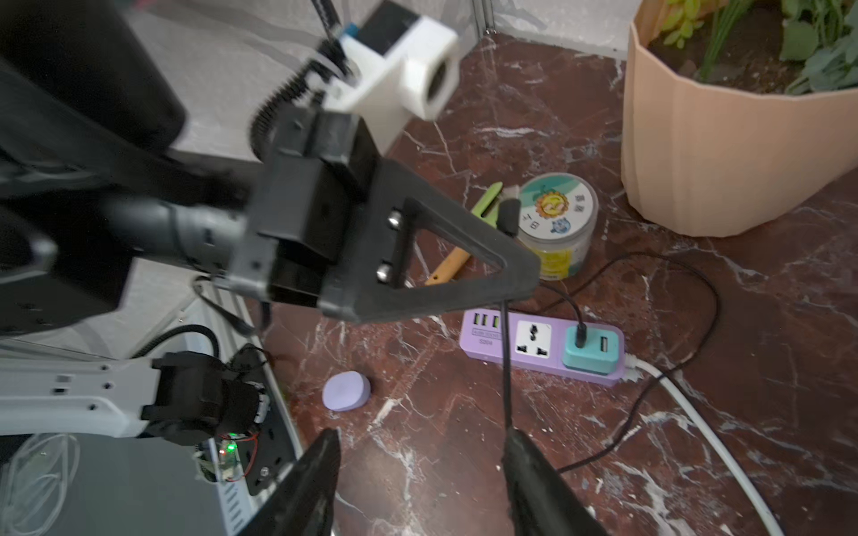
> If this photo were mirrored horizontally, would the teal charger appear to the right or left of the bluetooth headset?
left
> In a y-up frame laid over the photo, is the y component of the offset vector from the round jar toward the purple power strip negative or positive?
negative
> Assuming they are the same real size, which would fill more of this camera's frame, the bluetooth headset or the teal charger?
the teal charger
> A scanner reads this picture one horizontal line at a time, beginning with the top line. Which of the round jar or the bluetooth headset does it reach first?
the round jar
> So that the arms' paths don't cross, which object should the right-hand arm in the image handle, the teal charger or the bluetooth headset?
the teal charger
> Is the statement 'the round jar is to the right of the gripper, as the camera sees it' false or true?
true
